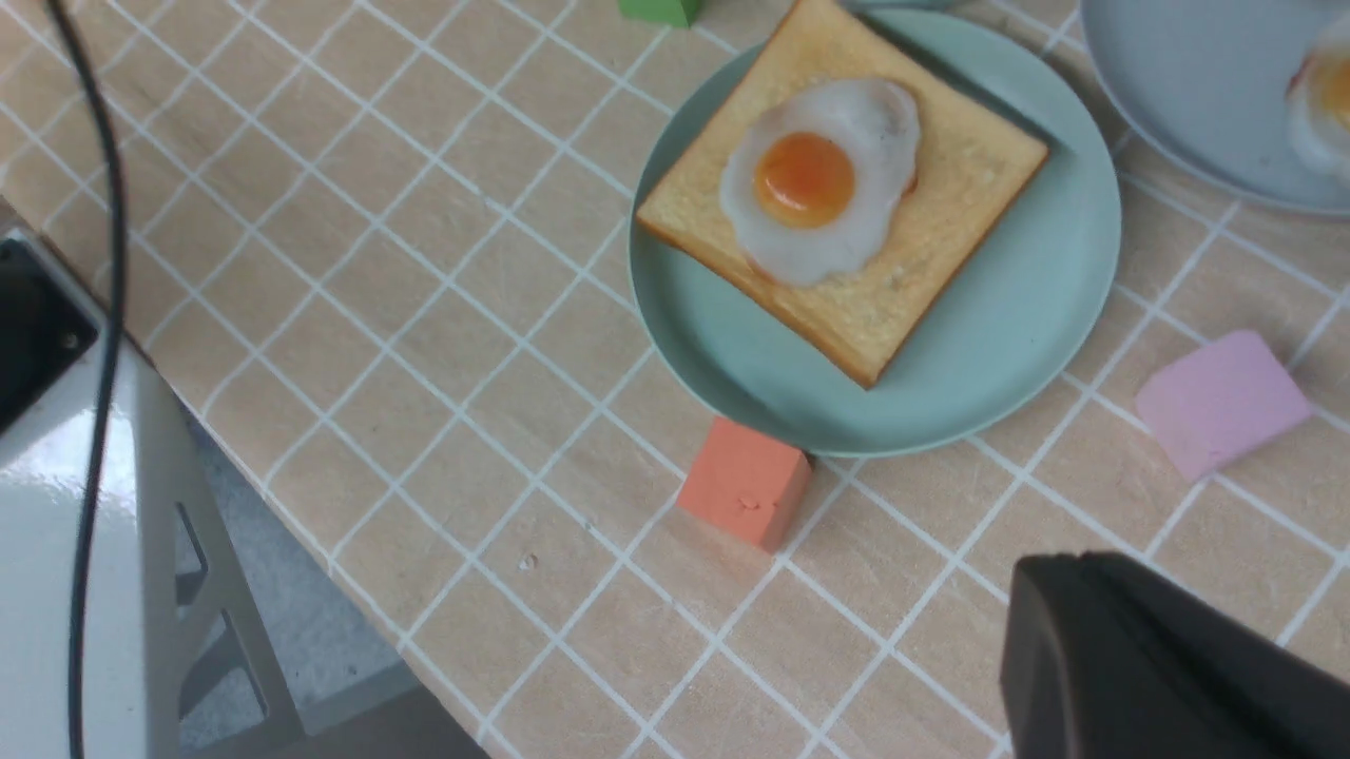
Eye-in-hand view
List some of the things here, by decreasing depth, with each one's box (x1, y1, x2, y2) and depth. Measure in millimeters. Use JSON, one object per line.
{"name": "gray plate", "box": [1081, 0, 1350, 218], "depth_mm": 374}
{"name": "light green plate", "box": [630, 11, 1121, 455], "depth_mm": 365}
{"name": "toast slice", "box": [636, 0, 1048, 388], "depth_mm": 363}
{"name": "fried egg", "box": [719, 79, 921, 287], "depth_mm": 362}
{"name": "orange block", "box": [677, 417, 811, 552], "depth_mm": 335}
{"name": "pink block", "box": [1136, 330, 1312, 482], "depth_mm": 310}

